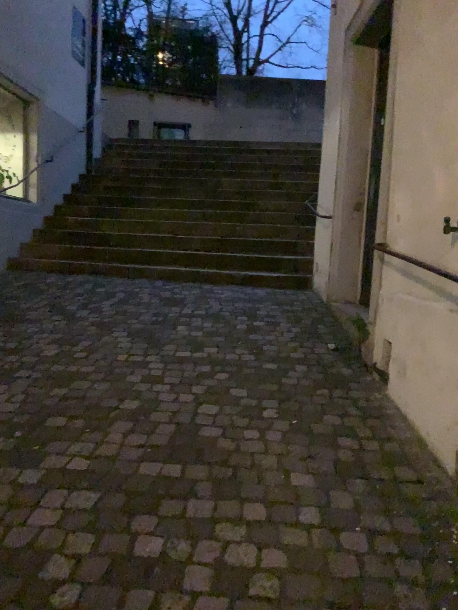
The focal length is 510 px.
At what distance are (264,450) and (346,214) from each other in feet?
8.29

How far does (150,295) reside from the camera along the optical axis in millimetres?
4566

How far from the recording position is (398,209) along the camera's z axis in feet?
8.79

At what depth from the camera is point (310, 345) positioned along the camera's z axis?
344 centimetres

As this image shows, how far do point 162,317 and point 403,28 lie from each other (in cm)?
248

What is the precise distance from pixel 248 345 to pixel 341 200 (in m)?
1.57

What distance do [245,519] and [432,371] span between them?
1046 millimetres

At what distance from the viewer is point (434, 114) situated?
7.58ft

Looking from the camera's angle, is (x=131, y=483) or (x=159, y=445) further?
(x=159, y=445)

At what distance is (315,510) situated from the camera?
176cm

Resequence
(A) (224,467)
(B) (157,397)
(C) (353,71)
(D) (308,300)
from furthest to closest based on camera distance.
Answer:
1. (D) (308,300)
2. (C) (353,71)
3. (B) (157,397)
4. (A) (224,467)

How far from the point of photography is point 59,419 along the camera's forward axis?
2330 millimetres

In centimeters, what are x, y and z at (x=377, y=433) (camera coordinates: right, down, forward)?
(68, 62, 232)

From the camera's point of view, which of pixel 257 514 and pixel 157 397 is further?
pixel 157 397

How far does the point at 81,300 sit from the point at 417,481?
3164mm

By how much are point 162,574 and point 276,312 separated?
2.83 m

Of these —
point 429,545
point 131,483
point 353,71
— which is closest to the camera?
point 429,545

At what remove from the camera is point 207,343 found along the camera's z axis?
341 cm

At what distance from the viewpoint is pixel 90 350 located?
3213mm

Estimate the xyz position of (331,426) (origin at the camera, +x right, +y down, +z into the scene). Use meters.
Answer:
(0.48, 0.60, 2.37)

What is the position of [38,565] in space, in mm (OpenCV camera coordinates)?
(-558, 784, 1487)

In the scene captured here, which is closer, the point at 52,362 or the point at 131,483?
the point at 131,483

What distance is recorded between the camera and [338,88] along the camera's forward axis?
417cm
